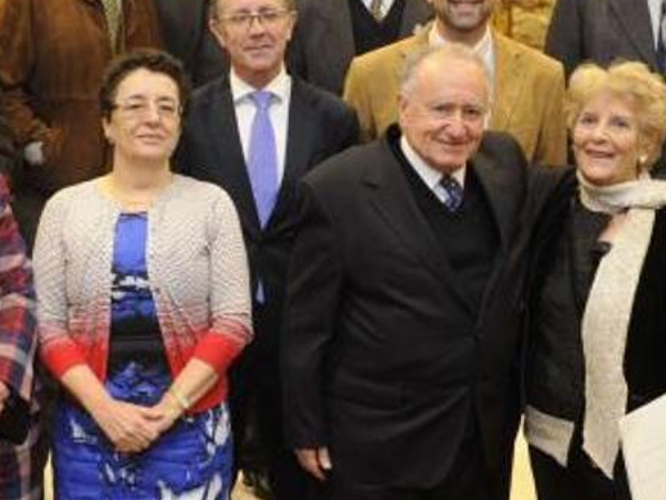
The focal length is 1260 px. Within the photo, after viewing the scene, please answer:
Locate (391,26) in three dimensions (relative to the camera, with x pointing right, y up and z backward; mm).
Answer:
(183, 696, -3931)

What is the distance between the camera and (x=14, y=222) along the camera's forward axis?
8.85ft

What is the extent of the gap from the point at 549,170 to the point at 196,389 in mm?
930

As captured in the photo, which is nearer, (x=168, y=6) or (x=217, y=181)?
(x=217, y=181)

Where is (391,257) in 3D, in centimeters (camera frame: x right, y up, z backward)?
(12, -2, -267)

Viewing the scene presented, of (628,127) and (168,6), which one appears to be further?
(168,6)

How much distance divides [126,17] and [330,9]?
625mm

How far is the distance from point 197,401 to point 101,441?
0.22m

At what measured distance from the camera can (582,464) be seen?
9.21 feet

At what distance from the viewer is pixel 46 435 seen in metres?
3.02

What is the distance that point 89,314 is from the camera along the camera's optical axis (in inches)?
104

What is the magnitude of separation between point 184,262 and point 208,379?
26 centimetres

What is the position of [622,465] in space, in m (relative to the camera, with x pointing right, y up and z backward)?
(0.61, -0.46, -2.72)

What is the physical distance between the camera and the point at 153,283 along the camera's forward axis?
264 cm

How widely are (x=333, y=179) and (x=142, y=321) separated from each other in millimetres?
510

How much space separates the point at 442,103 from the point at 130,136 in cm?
67

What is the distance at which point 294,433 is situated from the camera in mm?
2796

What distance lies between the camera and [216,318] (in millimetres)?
2729

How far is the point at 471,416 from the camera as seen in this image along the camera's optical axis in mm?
2773

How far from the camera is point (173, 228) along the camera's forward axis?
2675 millimetres
